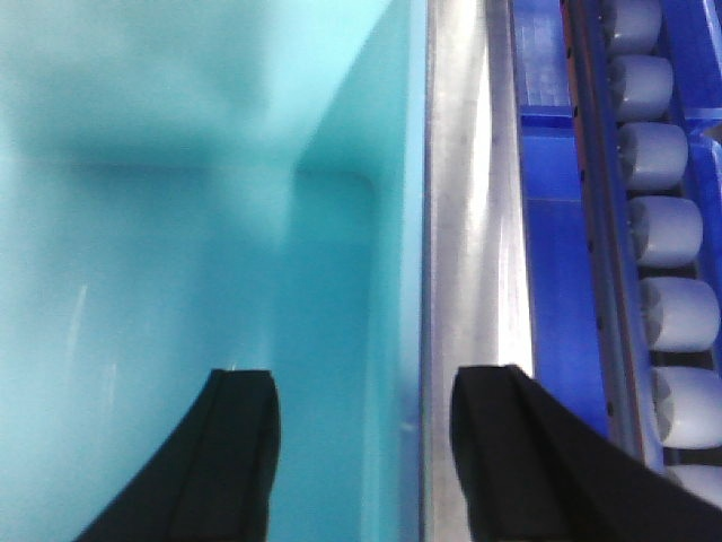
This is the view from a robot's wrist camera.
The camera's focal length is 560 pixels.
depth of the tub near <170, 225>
About 0.217 meters
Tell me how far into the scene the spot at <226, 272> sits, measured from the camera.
About 0.212 meters
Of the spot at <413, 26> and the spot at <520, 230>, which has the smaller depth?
The spot at <413, 26>
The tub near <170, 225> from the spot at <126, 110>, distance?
About 0.045 meters
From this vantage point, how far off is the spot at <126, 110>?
About 0.199 meters
